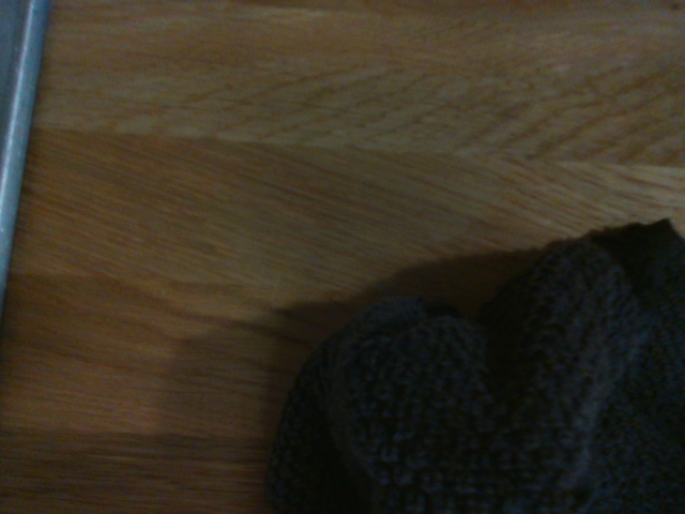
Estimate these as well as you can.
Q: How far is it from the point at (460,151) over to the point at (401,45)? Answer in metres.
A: about 0.046 meters
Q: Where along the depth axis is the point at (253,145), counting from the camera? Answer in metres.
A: about 0.238 meters
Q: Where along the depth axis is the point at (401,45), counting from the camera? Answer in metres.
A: about 0.246 meters
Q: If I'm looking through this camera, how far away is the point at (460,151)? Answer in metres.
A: about 0.240 meters
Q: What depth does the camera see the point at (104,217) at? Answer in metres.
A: about 0.232 meters
